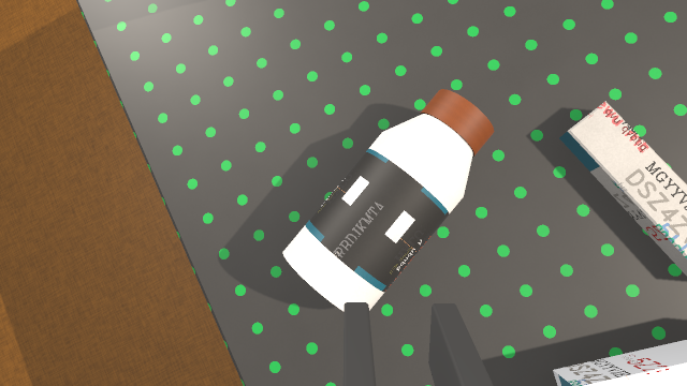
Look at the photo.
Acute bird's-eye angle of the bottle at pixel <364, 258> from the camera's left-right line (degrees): 50
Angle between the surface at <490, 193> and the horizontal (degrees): 0
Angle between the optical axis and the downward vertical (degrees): 11
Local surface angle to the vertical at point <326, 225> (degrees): 58
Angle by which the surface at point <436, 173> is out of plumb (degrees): 67
